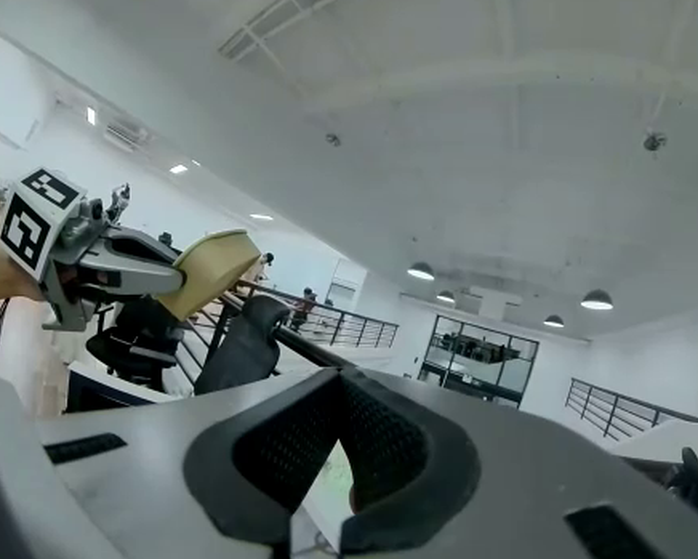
Question: Seen from the camera, which is farther off, pixel (124, 361) or pixel (380, 172)?
Answer: pixel (380, 172)

Question: Estimate the distance between the camera and the container located at (210, 269). Report lengths in metres.
Answer: 0.24

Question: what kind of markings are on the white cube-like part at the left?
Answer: black and white square marker patterns

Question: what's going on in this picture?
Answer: a wide, tilted view of a bright white indoor space with railings, office chairs and hanging lamps, with a gripper at the bottom and another one on the left holding a yellowish object.

Question: Could you estimate how far pixel (253, 156) is from the camera (metres)?
Answer: 3.08

Question: between pixel (481, 213) and pixel (549, 209) which is further from camera
Answer: pixel (481, 213)

